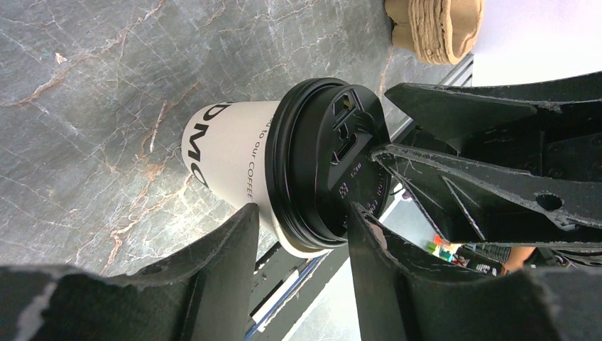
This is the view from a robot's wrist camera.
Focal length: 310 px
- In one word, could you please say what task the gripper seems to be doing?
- Grasping
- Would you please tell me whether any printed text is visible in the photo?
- Yes, it is
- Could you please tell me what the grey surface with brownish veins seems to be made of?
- Stone or marble-like material
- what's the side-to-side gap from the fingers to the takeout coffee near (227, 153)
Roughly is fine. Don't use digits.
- Left four centimetres.
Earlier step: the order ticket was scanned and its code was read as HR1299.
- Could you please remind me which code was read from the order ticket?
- HR1299
